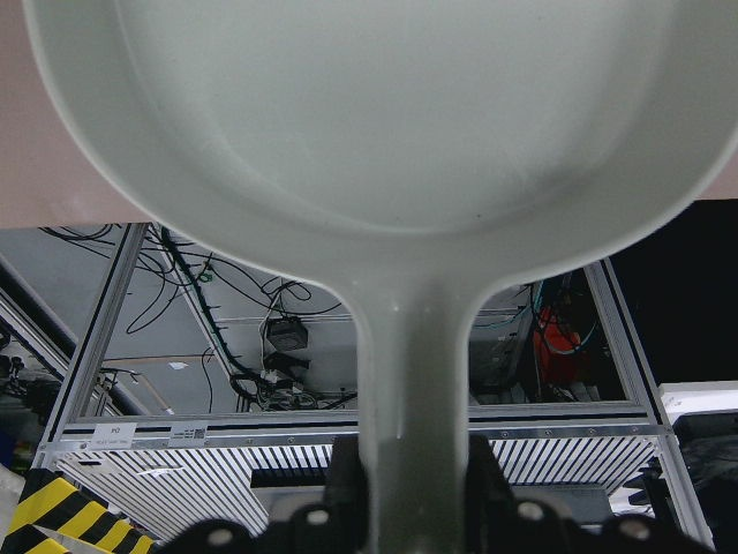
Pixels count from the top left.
How far back from the lens is the surface at column 601, row 427 in mm? Answer in JSON. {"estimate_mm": 1005}
How far is the surface at column 133, row 335 from the surface at column 140, row 70 in mm? Answer in JSON. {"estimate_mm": 2027}
Verify: the surface at column 133, row 335 has smaller depth from the camera than the surface at column 543, row 54. Answer in JSON. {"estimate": false}
The surface at column 390, row 132 — depth in mm? Answer in JSON. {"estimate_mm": 202}
Which sits in front relative to the camera, the surface at column 193, row 212 or the surface at column 171, row 383? Answer in JSON. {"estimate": "surface at column 193, row 212"}
How far away does the surface at column 140, row 70 sit from the point where this was shot in mm? Answer in JSON. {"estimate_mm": 182}
Q: distance between the surface at column 171, row 383 and the surface at column 543, row 54 in mm? Answer in JSON. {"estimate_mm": 2398}
What's the length of the vector from the surface at column 193, row 212 to the surface at column 390, row 132 in mm? Answer in JSON. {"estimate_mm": 81}
